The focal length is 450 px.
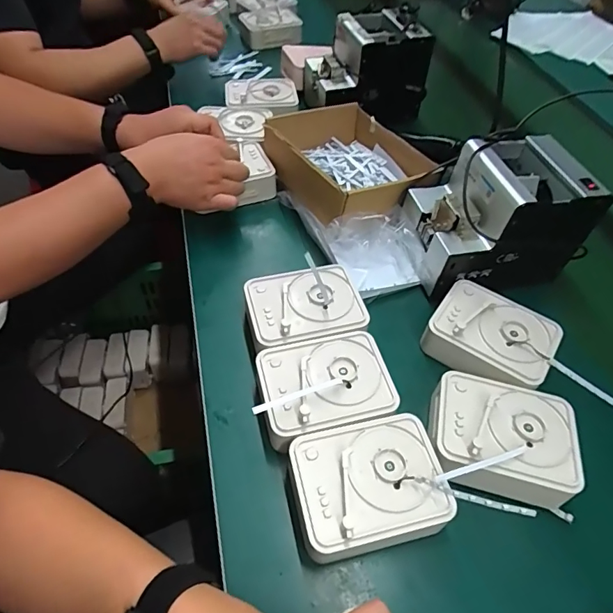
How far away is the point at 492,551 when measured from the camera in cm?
37.7

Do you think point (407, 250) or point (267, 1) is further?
point (267, 1)

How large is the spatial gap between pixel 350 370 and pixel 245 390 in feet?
0.370

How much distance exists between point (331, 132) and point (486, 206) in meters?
0.321

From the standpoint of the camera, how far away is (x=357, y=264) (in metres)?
0.564

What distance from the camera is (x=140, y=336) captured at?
113.3cm

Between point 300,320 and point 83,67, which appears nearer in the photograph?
point 300,320

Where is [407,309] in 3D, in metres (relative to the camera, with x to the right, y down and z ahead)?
(0.127, 0.004, 0.564)

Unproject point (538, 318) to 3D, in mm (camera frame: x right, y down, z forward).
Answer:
(258, 14, 500)

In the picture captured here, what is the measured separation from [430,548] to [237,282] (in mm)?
353

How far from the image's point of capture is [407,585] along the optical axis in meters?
0.368

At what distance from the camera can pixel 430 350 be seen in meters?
0.498

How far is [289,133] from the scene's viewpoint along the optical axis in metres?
0.709

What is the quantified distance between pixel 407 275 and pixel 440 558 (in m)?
0.317

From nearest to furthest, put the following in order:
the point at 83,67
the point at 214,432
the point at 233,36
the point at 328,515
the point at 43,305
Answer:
the point at 328,515 < the point at 214,432 < the point at 43,305 < the point at 83,67 < the point at 233,36

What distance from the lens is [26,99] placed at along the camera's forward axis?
2.202 ft

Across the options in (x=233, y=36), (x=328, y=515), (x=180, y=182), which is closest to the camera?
(x=328, y=515)

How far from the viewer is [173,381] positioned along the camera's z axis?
1.116 metres

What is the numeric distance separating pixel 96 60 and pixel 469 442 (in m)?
0.881

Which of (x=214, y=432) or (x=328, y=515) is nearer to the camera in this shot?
(x=328, y=515)

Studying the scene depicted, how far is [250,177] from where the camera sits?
639mm

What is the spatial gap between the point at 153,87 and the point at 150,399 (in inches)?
27.64

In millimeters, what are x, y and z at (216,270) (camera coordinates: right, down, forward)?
(-116, -46, 576)
